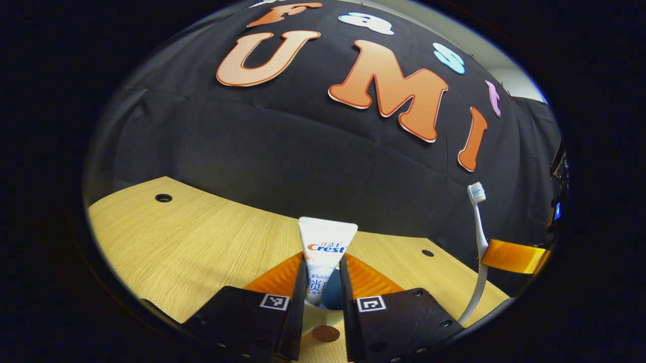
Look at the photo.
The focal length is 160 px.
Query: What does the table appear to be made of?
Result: The table appears to be made of light-coloured wood or a wood-effect laminate.
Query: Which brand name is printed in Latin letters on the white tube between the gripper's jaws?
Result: Crest
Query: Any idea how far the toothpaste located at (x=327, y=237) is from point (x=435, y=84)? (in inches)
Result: Just about 26.1 inches.
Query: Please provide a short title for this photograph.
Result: Robotic Gripper Holding Toothpaste Beside a Toothbrush
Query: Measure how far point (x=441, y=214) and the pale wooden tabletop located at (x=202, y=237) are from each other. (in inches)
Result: I get 32.3 inches.
